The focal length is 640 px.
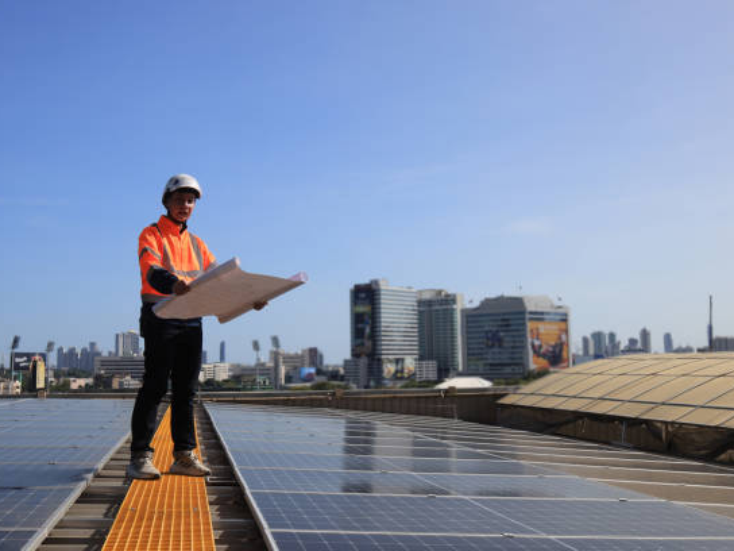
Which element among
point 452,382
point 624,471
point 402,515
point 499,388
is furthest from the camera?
point 452,382

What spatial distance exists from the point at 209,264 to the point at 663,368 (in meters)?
18.9

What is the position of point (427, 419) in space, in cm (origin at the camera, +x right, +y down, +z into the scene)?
(218, 521, 2318)

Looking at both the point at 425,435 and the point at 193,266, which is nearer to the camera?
the point at 193,266

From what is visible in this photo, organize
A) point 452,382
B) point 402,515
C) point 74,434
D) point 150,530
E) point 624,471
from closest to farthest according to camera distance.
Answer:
point 150,530
point 402,515
point 74,434
point 624,471
point 452,382

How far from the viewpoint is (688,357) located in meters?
22.3

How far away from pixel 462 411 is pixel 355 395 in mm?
7409

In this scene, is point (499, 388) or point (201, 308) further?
point (499, 388)

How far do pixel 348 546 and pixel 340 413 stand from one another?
1821 centimetres

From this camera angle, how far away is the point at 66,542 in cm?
347

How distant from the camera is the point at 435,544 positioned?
3.63 meters

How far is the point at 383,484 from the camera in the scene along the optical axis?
5.66 metres

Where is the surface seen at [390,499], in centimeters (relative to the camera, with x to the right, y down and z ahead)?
(18, 171, 490)

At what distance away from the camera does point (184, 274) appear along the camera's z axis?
5203mm

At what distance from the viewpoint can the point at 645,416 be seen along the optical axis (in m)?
16.3

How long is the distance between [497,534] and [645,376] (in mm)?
17889

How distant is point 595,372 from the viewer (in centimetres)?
2271

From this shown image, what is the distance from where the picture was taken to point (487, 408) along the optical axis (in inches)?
1025

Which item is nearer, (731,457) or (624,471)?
(624,471)

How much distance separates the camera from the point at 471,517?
14.8 feet

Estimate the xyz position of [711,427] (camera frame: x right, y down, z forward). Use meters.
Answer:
(7.72, 3.40, 14.25)

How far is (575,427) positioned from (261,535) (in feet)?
53.9

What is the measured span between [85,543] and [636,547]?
126 inches
